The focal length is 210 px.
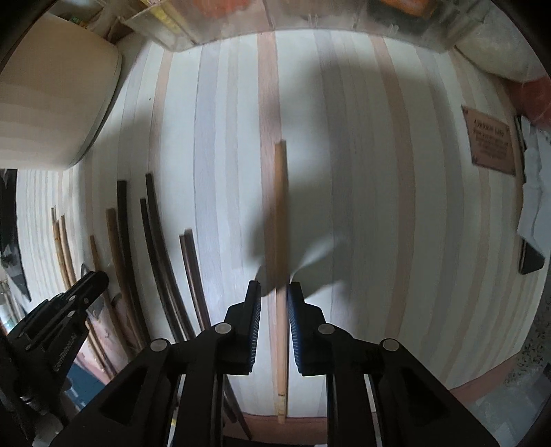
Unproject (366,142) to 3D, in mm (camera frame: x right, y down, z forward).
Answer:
(50, -50, 100)

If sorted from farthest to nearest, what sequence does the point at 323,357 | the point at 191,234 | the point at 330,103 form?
the point at 191,234 → the point at 330,103 → the point at 323,357

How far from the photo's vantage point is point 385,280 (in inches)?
4.33

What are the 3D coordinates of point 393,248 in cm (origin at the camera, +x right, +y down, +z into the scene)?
(6.7, 0.9, 10.6)

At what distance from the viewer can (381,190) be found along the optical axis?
0.335ft

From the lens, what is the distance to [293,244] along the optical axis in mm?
114

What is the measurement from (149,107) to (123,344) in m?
0.21

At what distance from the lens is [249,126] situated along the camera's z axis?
0.11 meters

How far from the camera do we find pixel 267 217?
0.11 metres

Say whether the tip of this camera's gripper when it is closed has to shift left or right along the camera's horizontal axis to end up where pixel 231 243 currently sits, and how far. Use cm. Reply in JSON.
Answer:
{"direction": "left", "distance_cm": 2.6}

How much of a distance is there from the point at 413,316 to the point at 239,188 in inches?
5.43

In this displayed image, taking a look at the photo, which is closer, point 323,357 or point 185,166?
point 323,357

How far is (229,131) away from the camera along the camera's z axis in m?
0.11

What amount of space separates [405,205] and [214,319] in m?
0.14

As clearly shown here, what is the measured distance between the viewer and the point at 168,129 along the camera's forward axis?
112 mm

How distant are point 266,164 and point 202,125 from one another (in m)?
0.05

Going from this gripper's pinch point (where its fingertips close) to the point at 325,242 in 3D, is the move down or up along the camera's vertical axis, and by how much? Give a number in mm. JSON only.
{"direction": "up", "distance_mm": 31}

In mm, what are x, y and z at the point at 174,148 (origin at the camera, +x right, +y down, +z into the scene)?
(-62, -53, 114)

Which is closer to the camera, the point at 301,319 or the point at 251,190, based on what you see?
the point at 301,319

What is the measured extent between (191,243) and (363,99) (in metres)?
0.13

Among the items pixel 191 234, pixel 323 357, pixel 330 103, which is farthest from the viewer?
pixel 191 234

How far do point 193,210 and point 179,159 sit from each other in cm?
3.3

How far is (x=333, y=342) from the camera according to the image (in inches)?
2.48

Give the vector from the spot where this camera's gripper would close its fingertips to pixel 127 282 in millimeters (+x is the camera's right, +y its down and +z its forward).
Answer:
(-117, 3, 6)

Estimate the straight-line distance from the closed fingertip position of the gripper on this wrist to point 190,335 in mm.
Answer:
74

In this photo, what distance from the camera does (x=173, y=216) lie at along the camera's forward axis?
121mm
